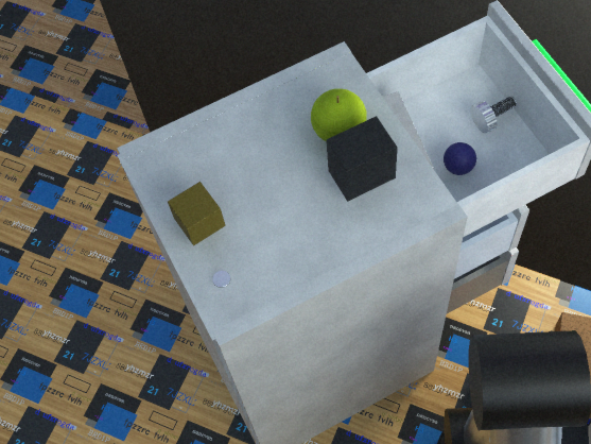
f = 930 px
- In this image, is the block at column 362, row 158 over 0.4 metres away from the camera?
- yep
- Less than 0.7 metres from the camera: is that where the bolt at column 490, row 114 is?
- nope
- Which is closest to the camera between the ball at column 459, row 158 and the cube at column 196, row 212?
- the cube
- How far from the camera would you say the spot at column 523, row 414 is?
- 0.927 metres
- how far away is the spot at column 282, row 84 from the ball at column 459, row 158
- 0.229 metres
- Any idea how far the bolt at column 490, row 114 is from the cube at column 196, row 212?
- 0.402 metres
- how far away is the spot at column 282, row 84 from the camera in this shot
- 1.059 metres
